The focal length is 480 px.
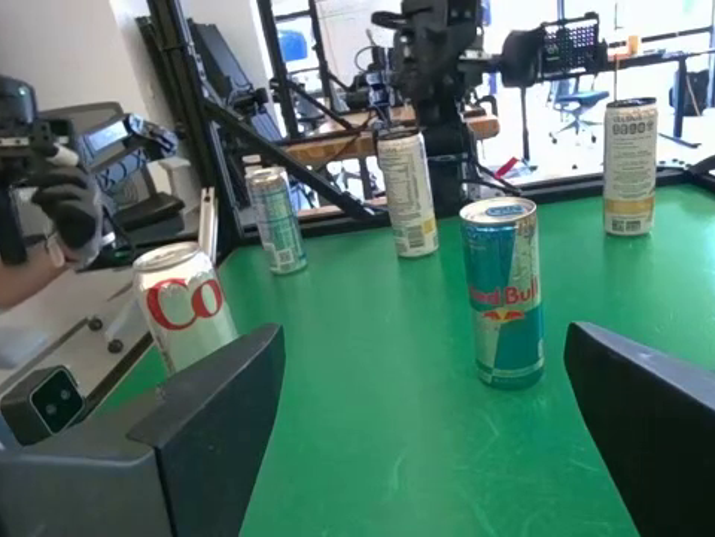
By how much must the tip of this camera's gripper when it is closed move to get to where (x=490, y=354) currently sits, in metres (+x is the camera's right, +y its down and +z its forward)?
(0.082, 0.045, 0.247)

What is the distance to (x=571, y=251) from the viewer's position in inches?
22.75

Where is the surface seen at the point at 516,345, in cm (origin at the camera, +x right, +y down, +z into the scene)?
(11.4, 5.5, 34.1)

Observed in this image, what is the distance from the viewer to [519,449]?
310 millimetres

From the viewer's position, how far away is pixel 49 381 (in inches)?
16.22

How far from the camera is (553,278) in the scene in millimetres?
520

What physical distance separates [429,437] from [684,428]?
0.935 ft

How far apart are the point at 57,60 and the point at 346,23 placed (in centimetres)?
202.0

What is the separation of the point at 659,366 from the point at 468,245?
25.3 cm

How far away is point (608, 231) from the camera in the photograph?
1.970ft

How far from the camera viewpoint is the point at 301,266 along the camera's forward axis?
68.5cm

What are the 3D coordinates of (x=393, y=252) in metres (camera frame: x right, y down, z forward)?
(0.053, -0.022, 0.681)

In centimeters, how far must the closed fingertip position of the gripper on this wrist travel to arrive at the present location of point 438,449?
24.3

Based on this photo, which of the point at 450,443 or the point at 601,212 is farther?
the point at 601,212

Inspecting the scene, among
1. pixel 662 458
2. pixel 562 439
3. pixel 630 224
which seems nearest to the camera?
pixel 662 458

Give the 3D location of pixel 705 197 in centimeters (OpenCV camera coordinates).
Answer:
(50.4, -10.3, 66.3)

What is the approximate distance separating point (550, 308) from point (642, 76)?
3.618 m

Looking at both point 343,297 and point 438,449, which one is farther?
point 343,297

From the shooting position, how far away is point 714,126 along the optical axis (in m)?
3.233

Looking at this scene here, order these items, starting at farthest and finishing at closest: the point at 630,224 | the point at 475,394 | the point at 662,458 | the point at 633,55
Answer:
the point at 633,55, the point at 630,224, the point at 475,394, the point at 662,458

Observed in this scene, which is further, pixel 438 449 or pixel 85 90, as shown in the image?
pixel 85 90

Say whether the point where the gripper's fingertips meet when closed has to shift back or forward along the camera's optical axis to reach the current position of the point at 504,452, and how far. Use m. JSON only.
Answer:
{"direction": "forward", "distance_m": 0.202}

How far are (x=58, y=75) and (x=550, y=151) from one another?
3391 mm

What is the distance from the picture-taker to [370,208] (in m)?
0.816

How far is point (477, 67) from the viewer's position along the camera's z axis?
0.572m

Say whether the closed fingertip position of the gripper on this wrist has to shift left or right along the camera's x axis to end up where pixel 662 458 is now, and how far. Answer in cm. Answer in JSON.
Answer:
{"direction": "right", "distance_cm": 3.0}

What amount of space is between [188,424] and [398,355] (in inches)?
14.97
